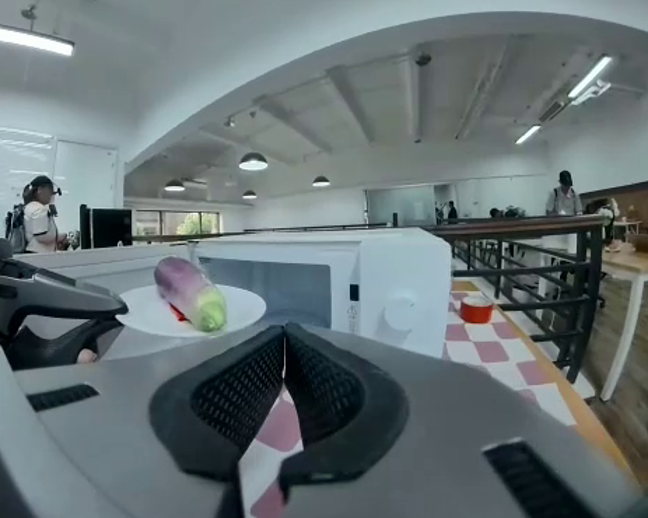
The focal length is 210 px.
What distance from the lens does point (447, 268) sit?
21.1 centimetres

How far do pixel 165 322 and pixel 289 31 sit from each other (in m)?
1.892

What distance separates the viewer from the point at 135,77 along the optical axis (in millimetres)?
1697

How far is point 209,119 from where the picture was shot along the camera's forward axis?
1559 millimetres

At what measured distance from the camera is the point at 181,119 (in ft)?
4.982

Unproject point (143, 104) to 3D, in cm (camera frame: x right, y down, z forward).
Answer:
(-257.1, -215.4, 183.2)

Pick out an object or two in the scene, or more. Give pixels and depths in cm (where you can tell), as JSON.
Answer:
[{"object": "eggplant", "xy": [191, 291], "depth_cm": 15.3}, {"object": "railing", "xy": [549, 286]}, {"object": "small red dish", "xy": [476, 308], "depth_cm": 51.9}, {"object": "plate", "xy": [240, 308]}]

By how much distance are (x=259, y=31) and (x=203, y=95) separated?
0.778 metres

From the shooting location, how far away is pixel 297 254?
0.990 ft

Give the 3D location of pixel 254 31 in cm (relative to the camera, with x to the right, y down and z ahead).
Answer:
(-51.5, -187.8, 107.2)

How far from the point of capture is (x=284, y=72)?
111.8 cm

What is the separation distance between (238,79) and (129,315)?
1876 millimetres

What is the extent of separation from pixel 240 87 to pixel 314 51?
658 mm

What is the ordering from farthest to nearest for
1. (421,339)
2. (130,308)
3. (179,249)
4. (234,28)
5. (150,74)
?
1. (150,74)
2. (234,28)
3. (179,249)
4. (421,339)
5. (130,308)

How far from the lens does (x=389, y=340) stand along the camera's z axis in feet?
0.796

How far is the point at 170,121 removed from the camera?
159.9 cm

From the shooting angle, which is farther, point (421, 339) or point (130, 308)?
point (421, 339)

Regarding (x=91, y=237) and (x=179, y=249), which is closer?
(x=179, y=249)
